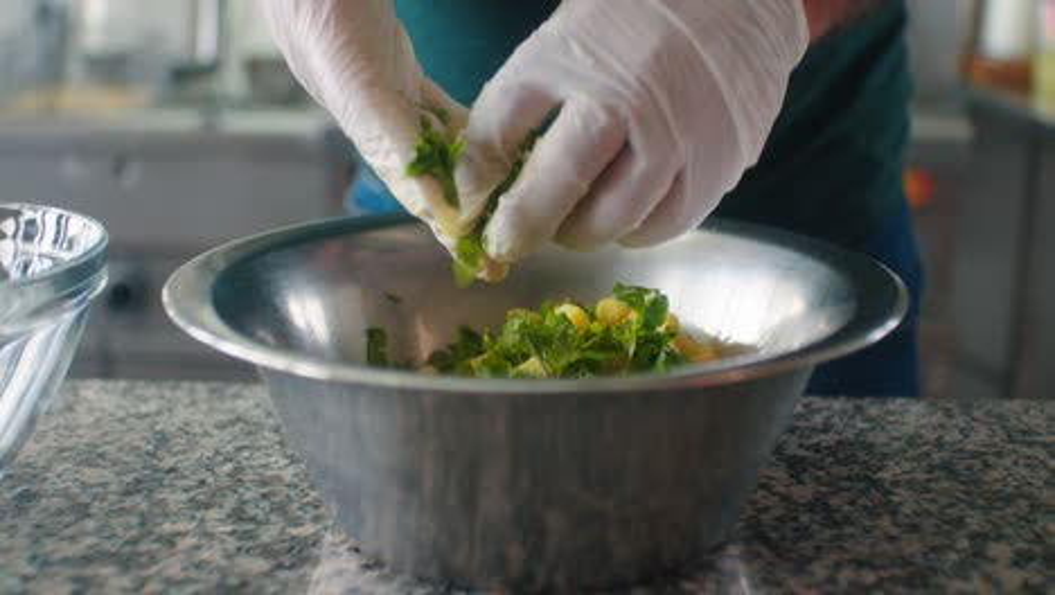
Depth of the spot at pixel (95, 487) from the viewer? 89.8 cm or so.
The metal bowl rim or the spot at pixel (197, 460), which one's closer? It looks like the metal bowl rim is nearer.
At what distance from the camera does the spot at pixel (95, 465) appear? That's 92.4 cm.
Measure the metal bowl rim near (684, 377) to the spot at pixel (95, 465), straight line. roughly 33.0 cm
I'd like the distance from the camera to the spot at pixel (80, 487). 89.8 cm or so.
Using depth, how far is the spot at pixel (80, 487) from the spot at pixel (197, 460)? About 5.8 cm.
